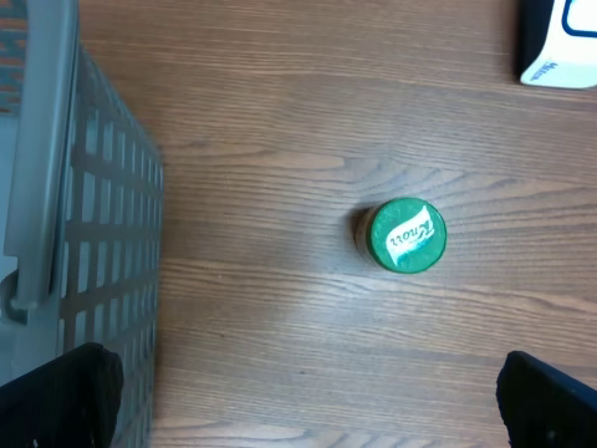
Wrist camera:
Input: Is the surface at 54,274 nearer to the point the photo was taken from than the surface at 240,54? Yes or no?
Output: yes
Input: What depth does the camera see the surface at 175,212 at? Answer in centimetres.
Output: approximately 42.0 cm
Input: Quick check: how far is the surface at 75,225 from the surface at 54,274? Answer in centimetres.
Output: approximately 3.5 cm
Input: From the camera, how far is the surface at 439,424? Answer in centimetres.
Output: approximately 41.7 cm
